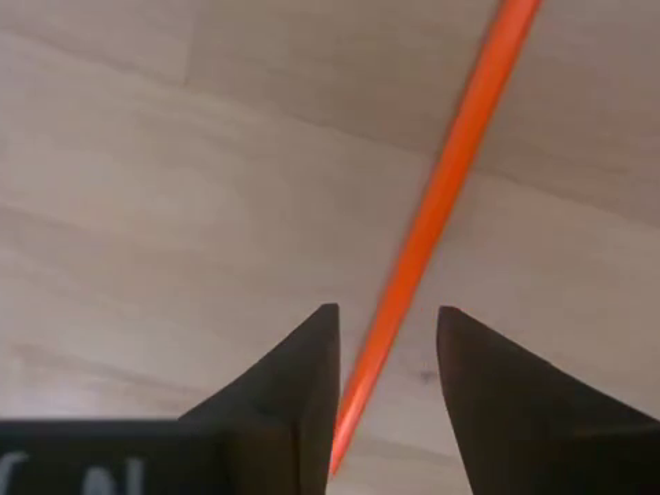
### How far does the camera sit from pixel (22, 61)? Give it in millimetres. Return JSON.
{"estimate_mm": 117}

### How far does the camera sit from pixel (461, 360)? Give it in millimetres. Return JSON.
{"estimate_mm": 82}

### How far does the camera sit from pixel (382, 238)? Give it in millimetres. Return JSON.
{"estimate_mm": 125}

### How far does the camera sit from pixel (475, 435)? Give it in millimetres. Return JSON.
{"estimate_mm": 77}

